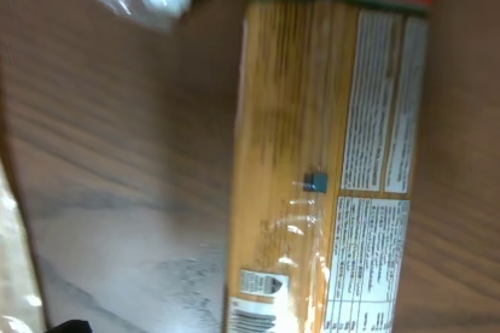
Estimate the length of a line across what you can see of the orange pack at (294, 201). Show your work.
Real size ≈ 7.9 cm
Edge pixels: (233, 197), (407, 211)
Size in pixels = sqrt((407 - 233)^2 + (211 - 197)^2) = 175 px
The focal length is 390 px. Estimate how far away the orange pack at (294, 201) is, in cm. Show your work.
Depth = focal length * real size / size in pixels = 390 * 7.9 / 175 = 17.6 cm
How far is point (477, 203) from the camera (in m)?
0.220
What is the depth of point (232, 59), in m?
0.187
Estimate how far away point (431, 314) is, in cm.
22.5
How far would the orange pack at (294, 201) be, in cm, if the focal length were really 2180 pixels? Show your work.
Depth = focal length * real size / size in pixels = 2180 * 7.9 / 175 = 98.4 cm
